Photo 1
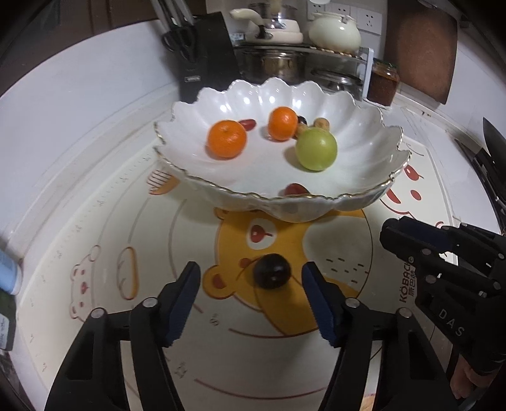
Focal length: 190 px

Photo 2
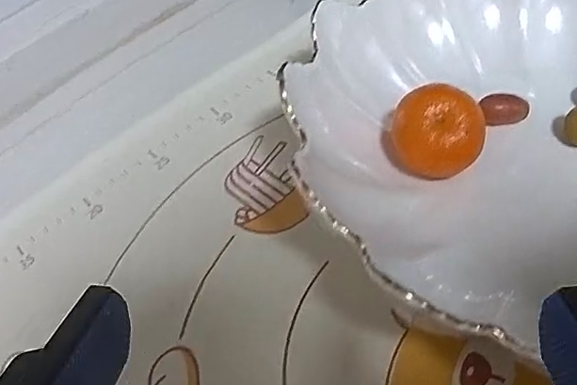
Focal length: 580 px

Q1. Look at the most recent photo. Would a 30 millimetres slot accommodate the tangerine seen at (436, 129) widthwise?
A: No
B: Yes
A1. A: No

